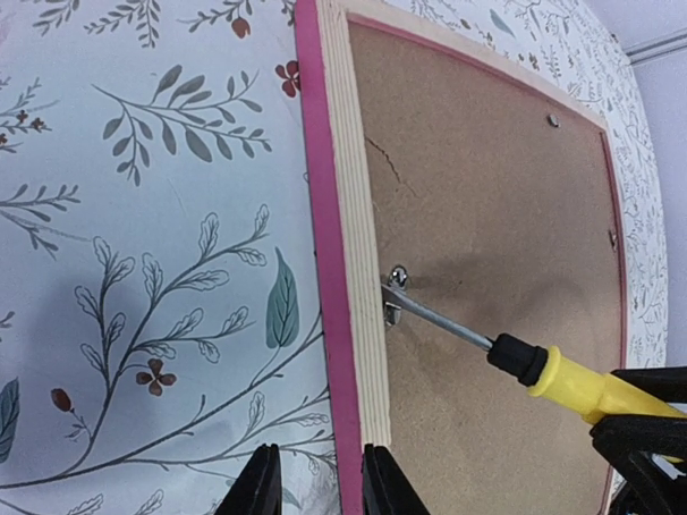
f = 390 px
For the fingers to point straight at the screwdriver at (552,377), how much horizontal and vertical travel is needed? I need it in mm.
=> Shift 76 mm to the right and 7 mm up.
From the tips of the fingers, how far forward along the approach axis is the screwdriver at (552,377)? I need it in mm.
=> Estimated 21 mm.
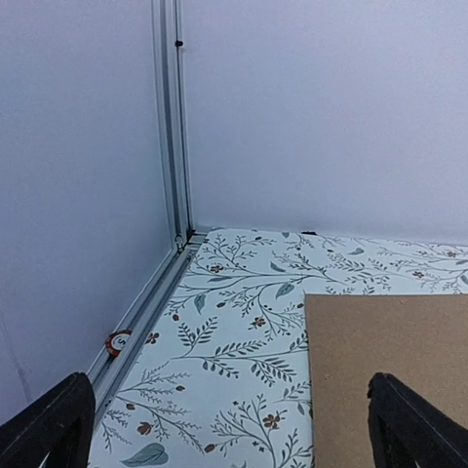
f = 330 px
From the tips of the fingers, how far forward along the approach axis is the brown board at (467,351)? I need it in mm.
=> Estimated 116 mm.
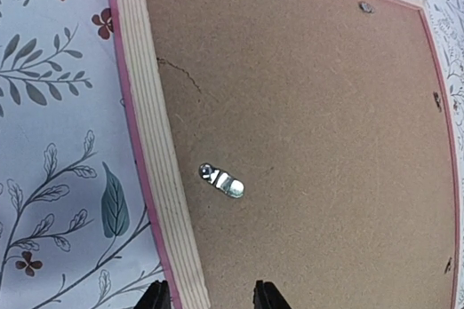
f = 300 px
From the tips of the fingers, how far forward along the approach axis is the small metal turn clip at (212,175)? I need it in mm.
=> Estimated 60 mm.
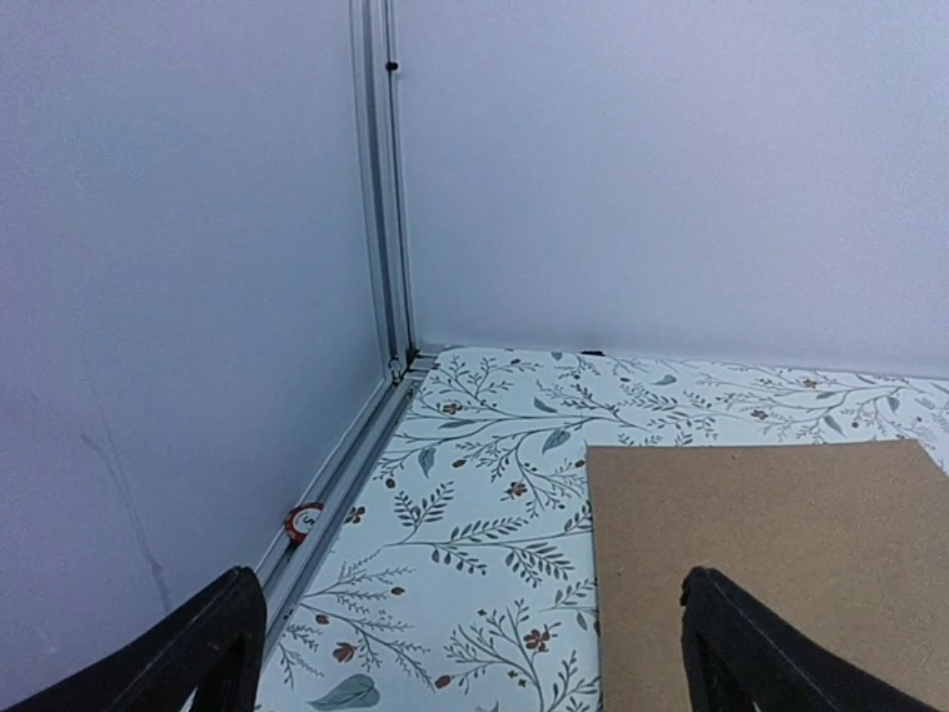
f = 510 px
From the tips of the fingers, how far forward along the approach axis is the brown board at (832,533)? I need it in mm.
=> Estimated 115 mm.
